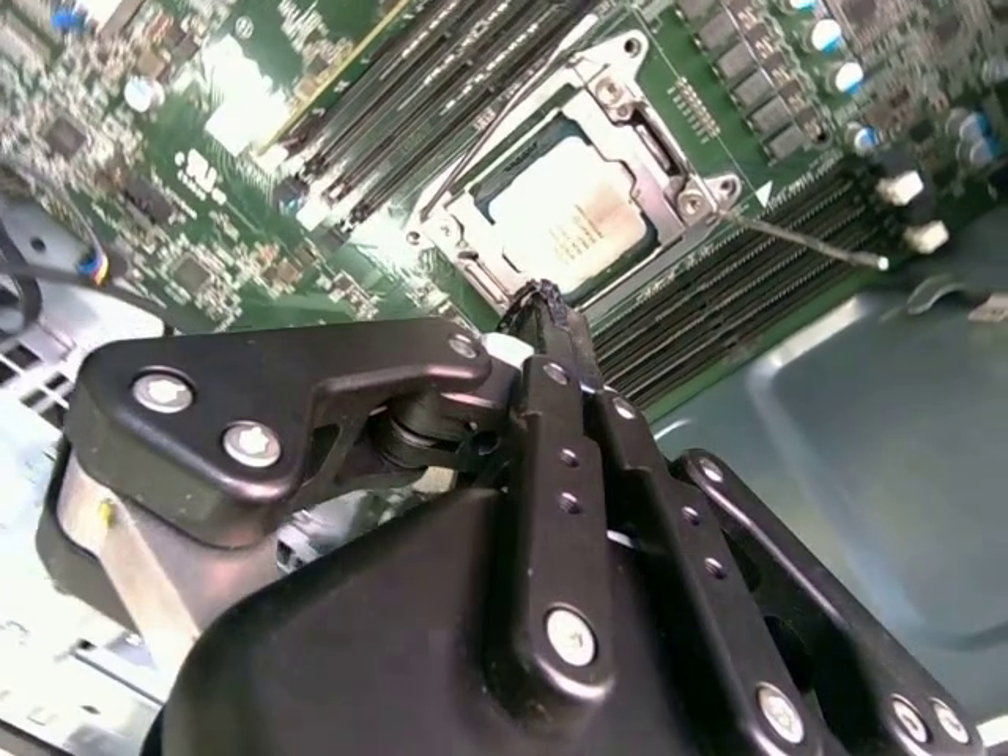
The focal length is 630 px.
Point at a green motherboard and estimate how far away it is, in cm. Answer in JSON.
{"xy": [260, 153], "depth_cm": 18.9}
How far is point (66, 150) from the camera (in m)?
0.213
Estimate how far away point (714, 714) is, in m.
0.067
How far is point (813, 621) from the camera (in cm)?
9.7
